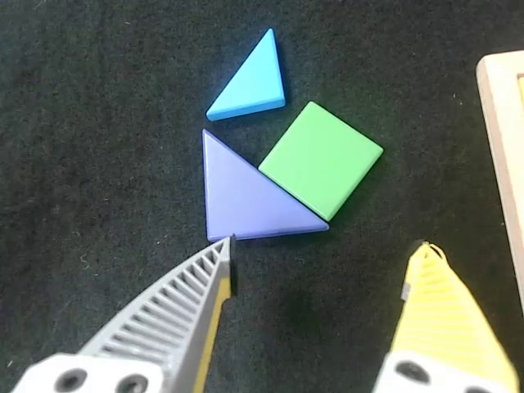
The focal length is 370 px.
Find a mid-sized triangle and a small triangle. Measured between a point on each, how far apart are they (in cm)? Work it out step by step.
Mid-sized triangle: at (246, 197), depth ≈ 14.2 cm
Small triangle: at (252, 82), depth ≈ 15.5 cm
Offset across the image ≈ 4.8 cm
Depth offset = 15.5 - 14.2 = 1.3 cm
Distance = √(offset across the image² + depth offset²) = √(4.8² + 1.3²) = 5.0 cm
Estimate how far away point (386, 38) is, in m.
0.158
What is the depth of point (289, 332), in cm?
13.8
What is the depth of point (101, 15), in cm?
18.7
